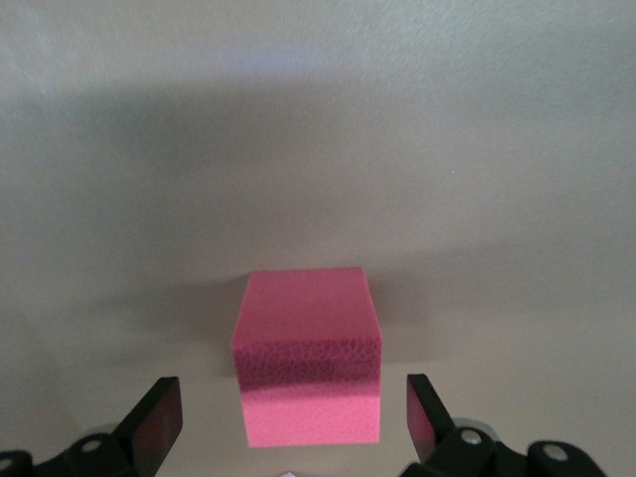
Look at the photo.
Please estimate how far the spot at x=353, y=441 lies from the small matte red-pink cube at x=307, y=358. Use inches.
1.9 inches
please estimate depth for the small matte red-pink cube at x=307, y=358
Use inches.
5.9 inches
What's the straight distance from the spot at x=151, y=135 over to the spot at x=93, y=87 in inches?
1.1 inches
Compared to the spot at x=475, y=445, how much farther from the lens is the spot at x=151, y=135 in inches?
2.8 inches
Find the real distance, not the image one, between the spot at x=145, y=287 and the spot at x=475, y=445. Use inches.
6.7 inches
